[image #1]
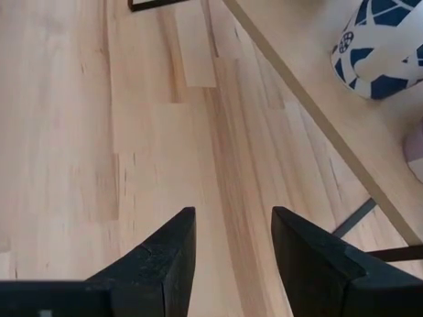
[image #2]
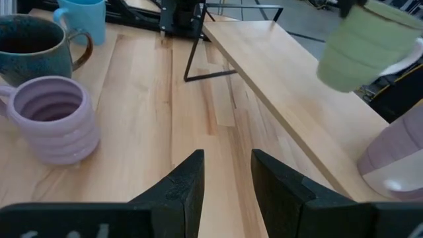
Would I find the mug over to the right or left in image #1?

right

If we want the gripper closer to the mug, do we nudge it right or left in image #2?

right

